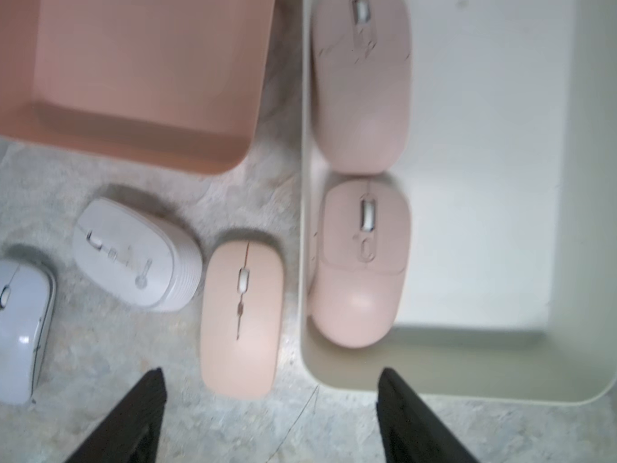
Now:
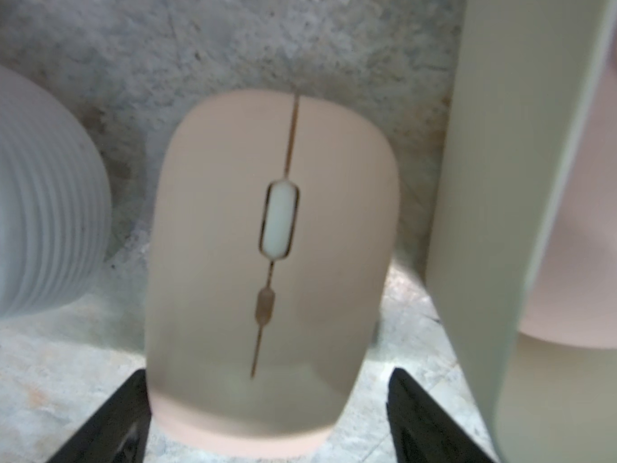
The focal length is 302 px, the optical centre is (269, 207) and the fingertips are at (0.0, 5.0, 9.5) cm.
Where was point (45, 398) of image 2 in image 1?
[147, 364]
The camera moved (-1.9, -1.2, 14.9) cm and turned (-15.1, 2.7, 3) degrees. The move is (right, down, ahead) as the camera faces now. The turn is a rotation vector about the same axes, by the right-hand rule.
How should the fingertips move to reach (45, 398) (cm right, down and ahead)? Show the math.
In image 1: (147, 364)
Lens distortion: small, but non-square pixels can throw off triangulation
Depth by eye ≈ 11.8 cm
Right of the camera ≈ -8.8 cm
Down from the camera ≈ 7.0 cm
From the fingertips = (right, down, depth) − fingertips = (-8.8, 7.0, 11.8) − (0.0, 5.0, 9.5) = (-8.8, 2.0, 2.3) cm
Between the fingers? no
